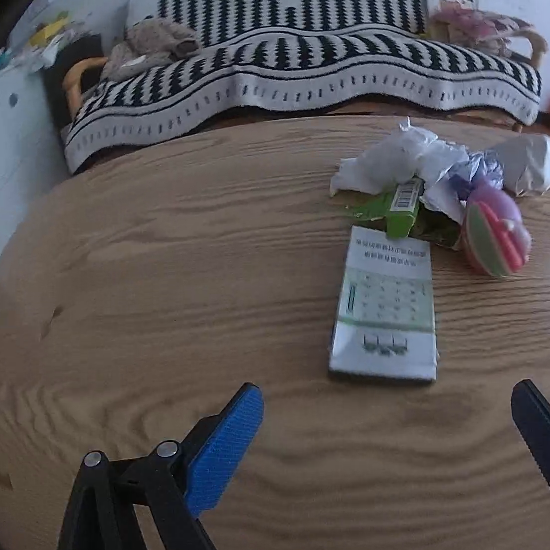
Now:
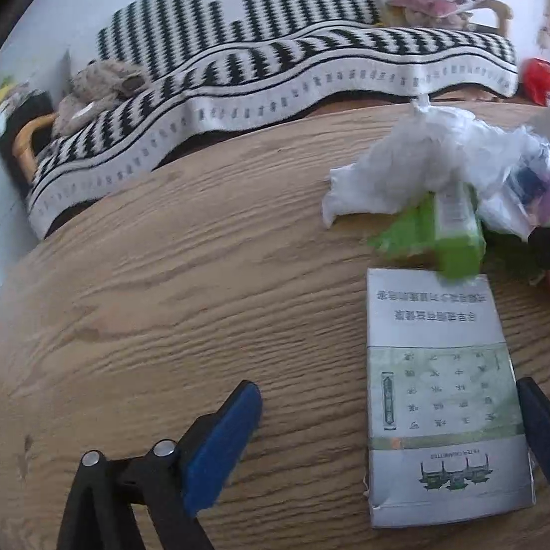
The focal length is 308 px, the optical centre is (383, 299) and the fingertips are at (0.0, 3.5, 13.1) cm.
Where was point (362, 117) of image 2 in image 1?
[378, 124]
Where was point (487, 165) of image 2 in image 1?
[435, 169]
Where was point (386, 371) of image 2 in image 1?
[353, 282]
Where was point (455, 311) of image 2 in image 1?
[403, 259]
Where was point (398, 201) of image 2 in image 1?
[379, 187]
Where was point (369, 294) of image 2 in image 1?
[351, 239]
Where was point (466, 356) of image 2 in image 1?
[404, 283]
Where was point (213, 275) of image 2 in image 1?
[244, 213]
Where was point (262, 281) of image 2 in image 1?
[279, 221]
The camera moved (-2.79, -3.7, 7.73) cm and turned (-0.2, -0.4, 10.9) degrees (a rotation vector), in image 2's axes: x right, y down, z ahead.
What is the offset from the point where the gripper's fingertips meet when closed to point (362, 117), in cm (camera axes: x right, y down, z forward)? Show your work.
Match in image 1: (378, 124)
Lens distortion: too large to triangulate
Estimated depth: about 27.6 cm
Right of the camera: about -2.2 cm
Down from the camera: about -18.6 cm
Offset = (right, down, depth) - fingertips = (-2.2, -18.6, 27.6) - (0.0, 3.5, 13.1) = (-2.2, -22.1, 14.5) cm
Between the fingers? no
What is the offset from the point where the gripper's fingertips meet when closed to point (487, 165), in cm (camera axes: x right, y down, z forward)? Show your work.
Match in image 1: (435, 169)
Lens distortion: too large to triangulate
Estimated depth: about 12.5 cm
Right of the camera: about 4.7 cm
Down from the camera: about -6.1 cm
Offset = (right, down, depth) - fingertips = (4.7, -6.1, 12.5) - (0.0, 3.5, 13.1) = (4.7, -9.6, -0.6) cm
Between the fingers? no
